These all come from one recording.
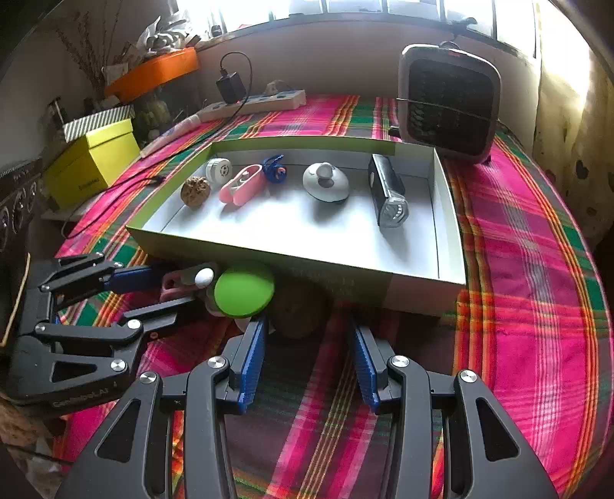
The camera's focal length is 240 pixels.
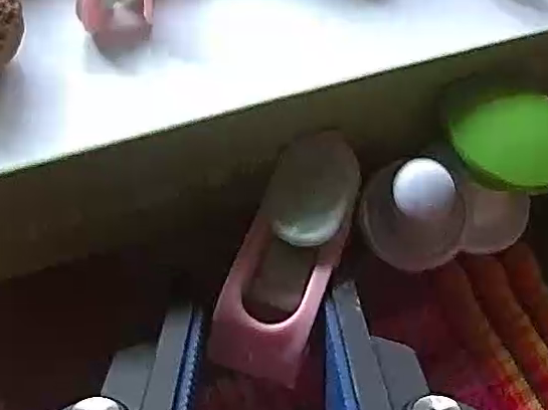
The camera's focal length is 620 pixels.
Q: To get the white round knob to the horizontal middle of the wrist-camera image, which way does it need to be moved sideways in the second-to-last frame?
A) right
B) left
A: A)
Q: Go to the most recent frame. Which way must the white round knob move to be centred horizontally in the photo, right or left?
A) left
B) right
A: A)
